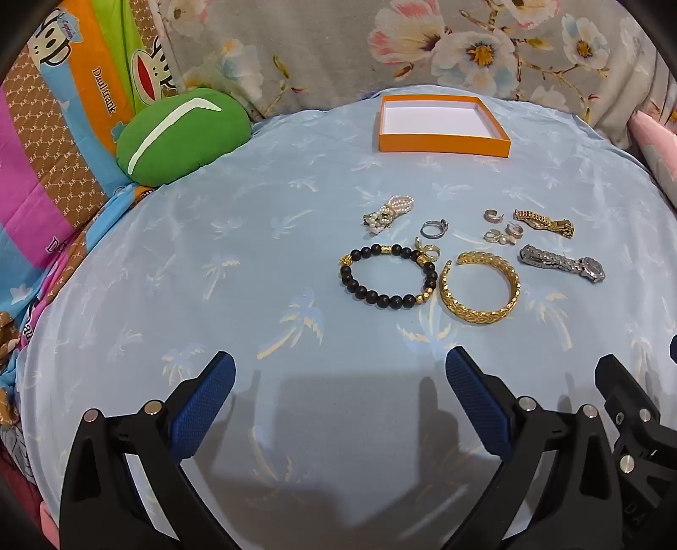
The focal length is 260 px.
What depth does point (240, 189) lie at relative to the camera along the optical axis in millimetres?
341

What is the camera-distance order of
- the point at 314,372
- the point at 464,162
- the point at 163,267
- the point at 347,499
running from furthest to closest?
the point at 464,162, the point at 163,267, the point at 314,372, the point at 347,499

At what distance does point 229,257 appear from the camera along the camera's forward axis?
0.226m

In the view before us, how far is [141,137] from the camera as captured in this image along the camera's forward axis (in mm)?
415

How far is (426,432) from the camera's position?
0.104 meters

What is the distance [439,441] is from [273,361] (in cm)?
10.4

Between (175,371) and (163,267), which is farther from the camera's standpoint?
(163,267)

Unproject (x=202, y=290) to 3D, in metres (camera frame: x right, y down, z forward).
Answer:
(-0.115, 0.014, 0.200)

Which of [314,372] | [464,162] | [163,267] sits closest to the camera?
[314,372]

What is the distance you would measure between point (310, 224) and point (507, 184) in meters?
0.238

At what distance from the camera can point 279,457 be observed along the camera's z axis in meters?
0.105

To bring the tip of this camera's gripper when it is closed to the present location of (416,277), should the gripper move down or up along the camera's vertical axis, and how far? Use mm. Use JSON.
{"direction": "up", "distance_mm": 33}

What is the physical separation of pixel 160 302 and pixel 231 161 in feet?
1.167

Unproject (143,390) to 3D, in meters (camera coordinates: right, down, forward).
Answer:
(-0.143, 0.085, 0.137)

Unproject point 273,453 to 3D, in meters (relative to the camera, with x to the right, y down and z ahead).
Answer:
(-0.033, 0.091, 0.107)

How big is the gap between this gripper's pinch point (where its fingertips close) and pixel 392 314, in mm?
44

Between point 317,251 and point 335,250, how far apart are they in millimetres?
15

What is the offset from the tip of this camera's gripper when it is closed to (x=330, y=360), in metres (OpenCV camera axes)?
(-0.004, 0.014, 0.012)

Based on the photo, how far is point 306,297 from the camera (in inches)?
7.03

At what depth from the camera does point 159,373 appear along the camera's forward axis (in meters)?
0.147

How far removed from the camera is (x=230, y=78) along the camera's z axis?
1.596 feet

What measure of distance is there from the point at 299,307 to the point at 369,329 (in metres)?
0.050

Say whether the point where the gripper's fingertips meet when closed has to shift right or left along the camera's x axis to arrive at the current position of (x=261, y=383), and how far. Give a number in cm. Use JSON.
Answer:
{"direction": "left", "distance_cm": 4.4}

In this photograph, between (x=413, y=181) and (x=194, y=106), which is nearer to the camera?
(x=413, y=181)

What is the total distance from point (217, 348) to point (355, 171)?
0.861ft

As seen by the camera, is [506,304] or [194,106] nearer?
[506,304]

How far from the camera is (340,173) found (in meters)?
0.318
